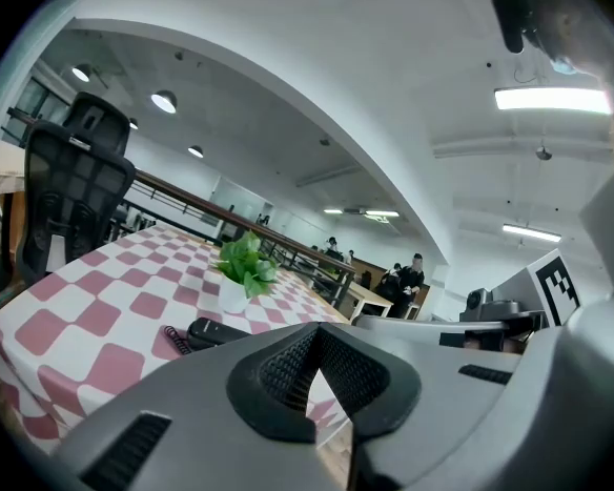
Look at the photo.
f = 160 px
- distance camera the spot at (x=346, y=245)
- The spot at (x=346, y=245) has a depth from the camera of 5.87m.
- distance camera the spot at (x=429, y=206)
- The spot at (x=429, y=206) has a depth from the camera of 2.33m.
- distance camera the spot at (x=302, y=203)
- The spot at (x=302, y=203) has a depth from the camera of 5.74m.
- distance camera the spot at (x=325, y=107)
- The spot at (x=325, y=107) has a depth from the camera of 1.15m.
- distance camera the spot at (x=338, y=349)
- The spot at (x=338, y=349) has a depth from the camera of 0.08m.
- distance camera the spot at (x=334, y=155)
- The spot at (x=334, y=155) has a depth from the camera of 3.33m.
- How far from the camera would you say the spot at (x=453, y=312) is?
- From where the picture was taken, the spot at (x=453, y=312) is about 2.94m away.
